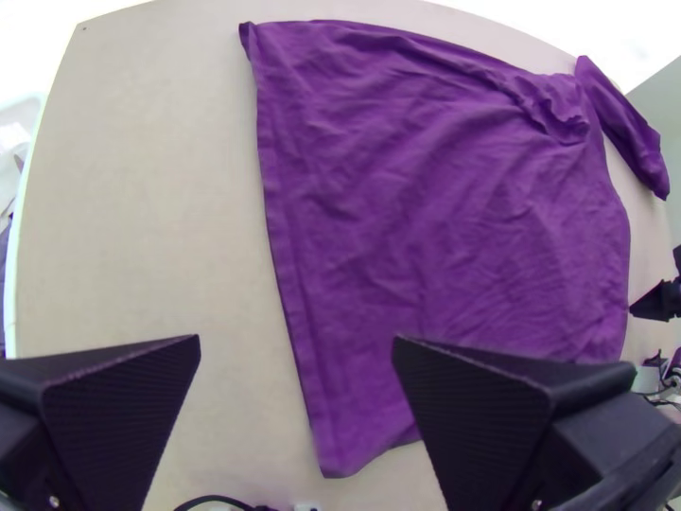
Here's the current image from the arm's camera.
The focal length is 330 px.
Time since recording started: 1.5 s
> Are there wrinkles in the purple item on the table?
Yes, it is wrinkled.
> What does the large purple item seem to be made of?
Woven fabric
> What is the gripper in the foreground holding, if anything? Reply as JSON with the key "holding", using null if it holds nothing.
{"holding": null}
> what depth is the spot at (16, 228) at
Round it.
About 23 centimetres
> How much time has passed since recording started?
1.5 seconds have passed since recording started.
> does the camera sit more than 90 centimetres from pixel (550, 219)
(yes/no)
No
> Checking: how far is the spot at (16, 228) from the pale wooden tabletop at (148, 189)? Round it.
About 19 centimetres
